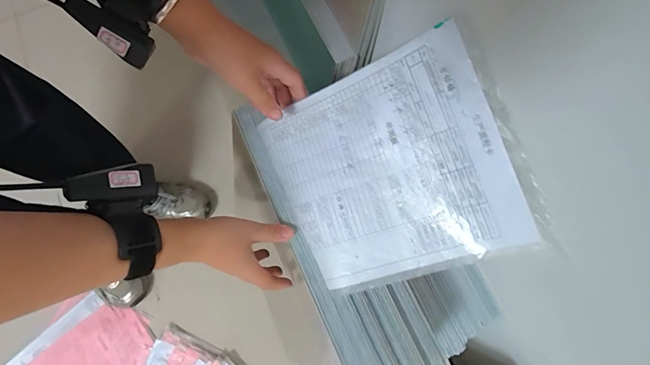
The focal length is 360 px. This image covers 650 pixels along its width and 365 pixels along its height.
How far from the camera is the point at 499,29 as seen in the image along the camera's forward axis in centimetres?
41.0

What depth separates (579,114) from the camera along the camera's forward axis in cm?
40.7

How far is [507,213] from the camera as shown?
33.6 centimetres

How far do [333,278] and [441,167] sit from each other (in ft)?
0.537

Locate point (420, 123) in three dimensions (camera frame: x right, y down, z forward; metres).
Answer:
(0.093, -0.058, 0.358)

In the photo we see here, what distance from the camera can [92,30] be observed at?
0.300 meters

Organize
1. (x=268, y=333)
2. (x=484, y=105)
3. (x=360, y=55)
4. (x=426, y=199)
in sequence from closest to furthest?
(x=484, y=105)
(x=426, y=199)
(x=360, y=55)
(x=268, y=333)

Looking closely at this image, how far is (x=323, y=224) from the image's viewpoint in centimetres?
39.8

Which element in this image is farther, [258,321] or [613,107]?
[258,321]

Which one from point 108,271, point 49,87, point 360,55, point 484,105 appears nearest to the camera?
point 108,271

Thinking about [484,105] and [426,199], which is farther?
[426,199]

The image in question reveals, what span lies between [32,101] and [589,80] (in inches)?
28.94

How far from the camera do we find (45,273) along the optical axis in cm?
24.4

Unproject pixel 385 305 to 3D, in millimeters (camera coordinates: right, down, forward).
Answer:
(65, 133, 396)

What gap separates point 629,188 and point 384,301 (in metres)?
0.297

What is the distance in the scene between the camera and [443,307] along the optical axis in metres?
0.474

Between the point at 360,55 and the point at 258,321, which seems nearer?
the point at 360,55

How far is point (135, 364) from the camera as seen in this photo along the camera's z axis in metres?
0.804

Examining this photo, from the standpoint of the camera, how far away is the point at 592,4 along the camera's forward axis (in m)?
0.304

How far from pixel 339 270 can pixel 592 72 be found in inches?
12.48

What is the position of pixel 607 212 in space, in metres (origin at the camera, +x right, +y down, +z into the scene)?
(0.333, 0.035, 0.445)

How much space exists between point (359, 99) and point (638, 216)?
0.338 meters

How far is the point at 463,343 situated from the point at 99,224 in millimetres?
432
